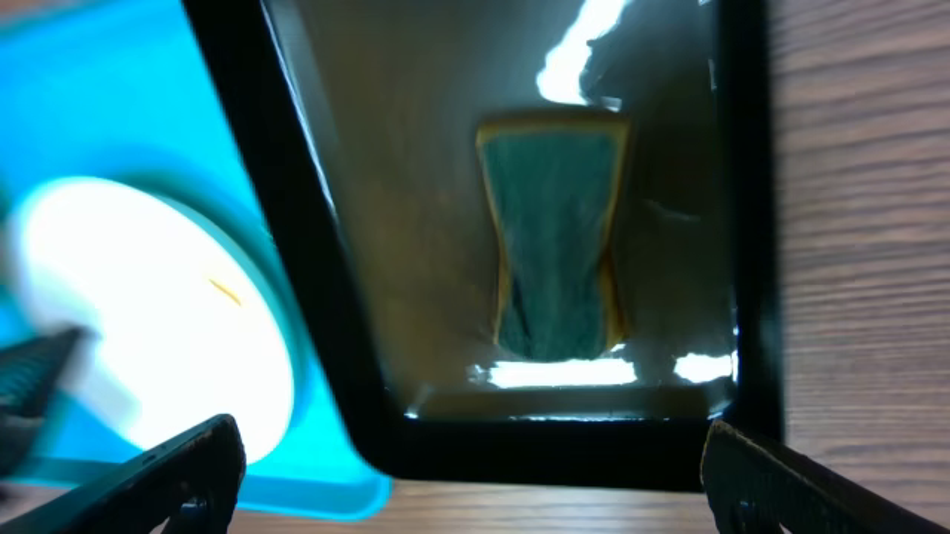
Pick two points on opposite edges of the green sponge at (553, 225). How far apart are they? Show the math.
Actual size ~ 10.4 cm
Edges: (553, 113), (553, 361)
Apparent size = 361 - 113 = 248 px
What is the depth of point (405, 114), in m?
0.208
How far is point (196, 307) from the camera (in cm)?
29.3
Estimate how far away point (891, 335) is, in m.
0.187
